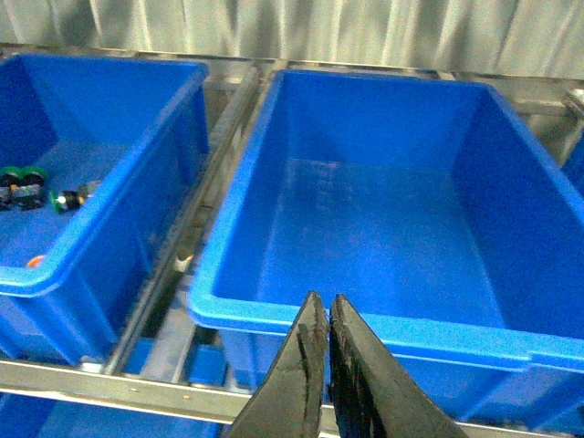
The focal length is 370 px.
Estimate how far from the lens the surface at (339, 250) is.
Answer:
Looks like 55.8 cm.
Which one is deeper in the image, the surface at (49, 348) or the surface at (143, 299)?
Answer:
Probably the surface at (143, 299).
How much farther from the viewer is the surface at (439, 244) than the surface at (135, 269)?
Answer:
That's about 12.3 cm.
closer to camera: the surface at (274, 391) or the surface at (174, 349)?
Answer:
It's the surface at (274, 391).
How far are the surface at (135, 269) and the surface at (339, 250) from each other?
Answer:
I get 28.9 cm.
